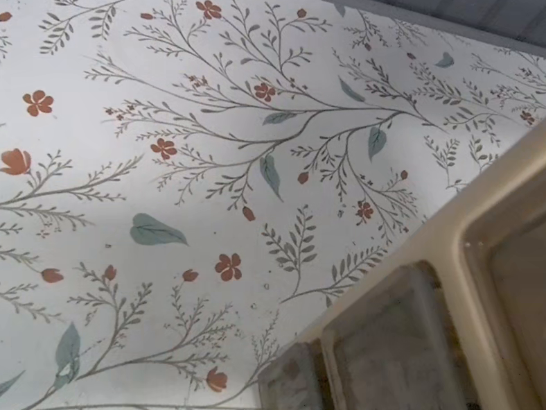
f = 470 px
range to the spot at pixel x=199, y=145 (mm): 301
greater camera distance (the spot at pixel x=77, y=121, the spot at pixel x=164, y=26): spot at pixel x=164, y=26
camera range to the spot at pixel x=224, y=375 (mm): 238
farther one between the spot at pixel x=515, y=36 and the spot at pixel x=106, y=392: spot at pixel x=515, y=36
